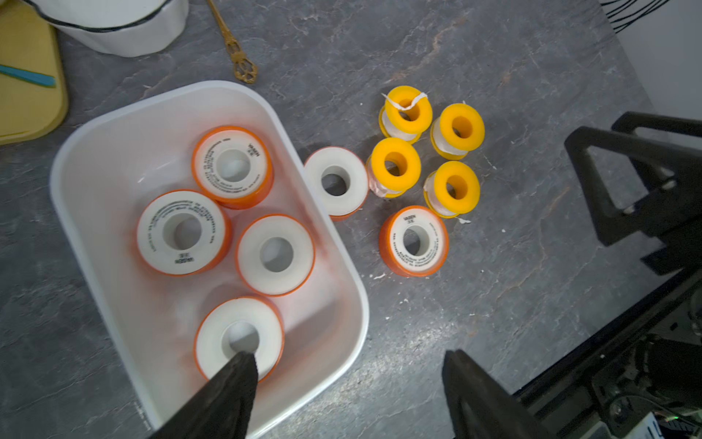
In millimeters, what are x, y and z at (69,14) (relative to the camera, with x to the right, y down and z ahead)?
(-272, -190, 239)

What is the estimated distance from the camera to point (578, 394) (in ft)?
0.948

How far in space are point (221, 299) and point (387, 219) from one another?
0.183 metres

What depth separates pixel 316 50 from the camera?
11.80 inches

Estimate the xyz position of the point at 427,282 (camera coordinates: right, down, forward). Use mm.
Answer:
(89, 65, 279)

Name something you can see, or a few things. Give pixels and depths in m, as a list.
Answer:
- box [95, 160]: 0.191 m
- orange spool [240, 339]: 0.231 m
- table [532, 75]: 0.362 m

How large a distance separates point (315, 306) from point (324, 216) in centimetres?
9.9

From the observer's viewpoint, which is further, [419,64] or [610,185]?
[610,185]

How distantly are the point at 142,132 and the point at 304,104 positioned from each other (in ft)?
0.514

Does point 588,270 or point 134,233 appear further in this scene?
point 588,270

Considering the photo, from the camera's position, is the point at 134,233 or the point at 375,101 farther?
the point at 375,101

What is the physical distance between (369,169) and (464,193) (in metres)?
0.115

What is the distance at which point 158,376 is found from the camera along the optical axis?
0.569ft

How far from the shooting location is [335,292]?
0.250 metres

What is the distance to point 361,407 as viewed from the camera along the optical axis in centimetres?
24.4

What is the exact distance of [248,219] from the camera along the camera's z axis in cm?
24.8

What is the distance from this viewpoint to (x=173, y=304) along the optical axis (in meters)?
0.222

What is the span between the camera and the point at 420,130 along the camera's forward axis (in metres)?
0.281
